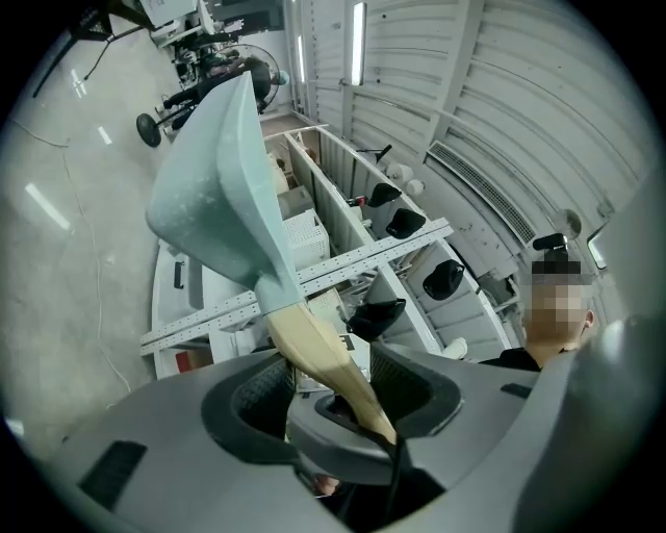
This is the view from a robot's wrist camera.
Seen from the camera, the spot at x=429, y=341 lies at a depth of 23 in.
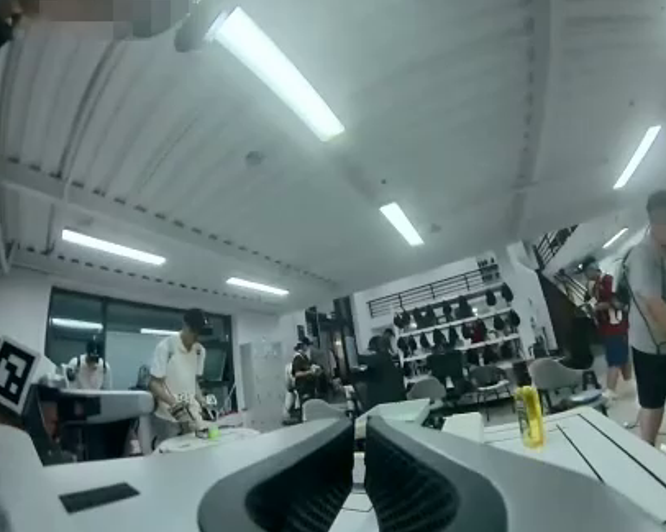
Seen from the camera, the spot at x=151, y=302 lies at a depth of 164 in.
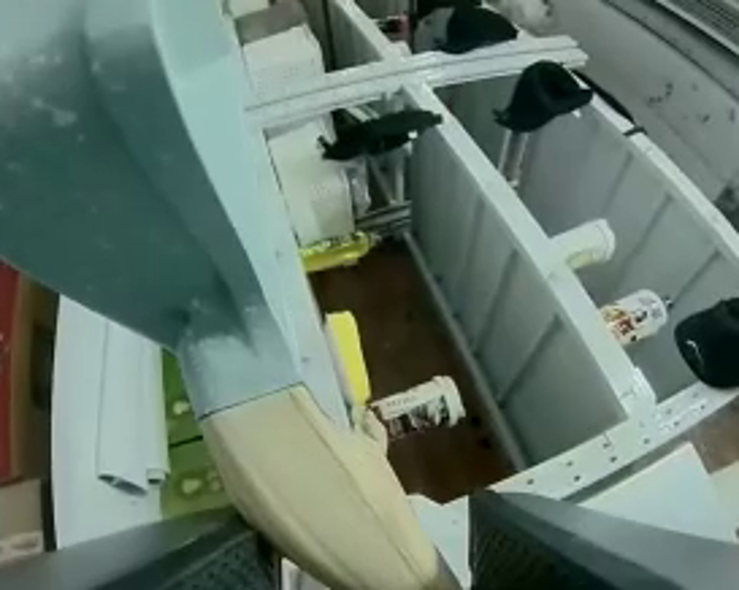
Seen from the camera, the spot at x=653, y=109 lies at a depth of 56 in.
